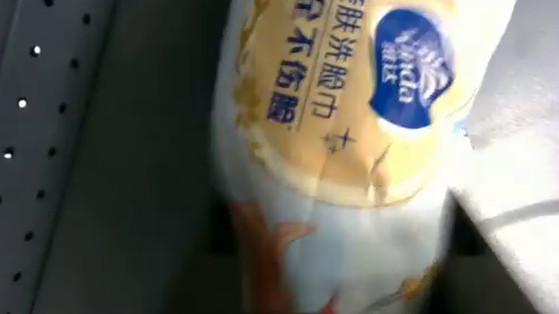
Question: The surface at x=557, y=39 and the surface at x=178, y=199: distance? Use inches.
Answer: About 7.9 inches, straight-line.

Question: The surface at x=132, y=169 and the surface at x=492, y=216: distance? Use inches.
Answer: About 7.4 inches, straight-line.

Question: The surface at x=45, y=169 and the surface at x=28, y=183: distance? Use inches.
Answer: About 0.4 inches, straight-line.

Question: Which is farther away in this picture, the surface at x=178, y=199 or the surface at x=557, y=39?
Answer: The farther one is the surface at x=178, y=199.

Question: Give the depth of the surface at x=28, y=183 relative to the camera. Use inches.
Answer: Its depth is about 7.6 inches.

Question: Let me know the depth of the surface at x=492, y=216. Use inches.
Answer: Somewhere near 6.4 inches.

